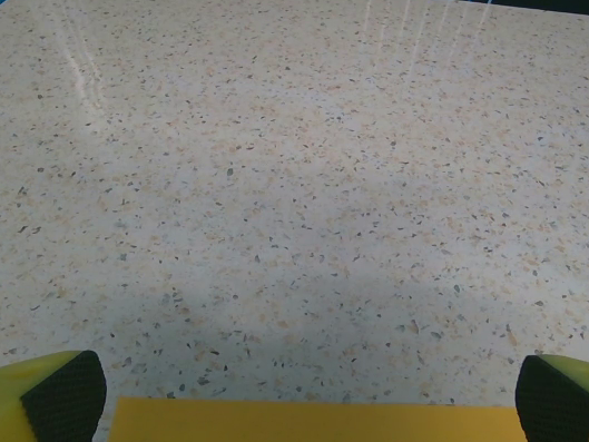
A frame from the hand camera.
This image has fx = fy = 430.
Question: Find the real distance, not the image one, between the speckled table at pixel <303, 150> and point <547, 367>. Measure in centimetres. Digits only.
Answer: 18

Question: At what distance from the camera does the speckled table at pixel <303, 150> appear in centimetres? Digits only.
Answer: 25

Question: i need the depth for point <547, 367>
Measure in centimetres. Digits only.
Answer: 8

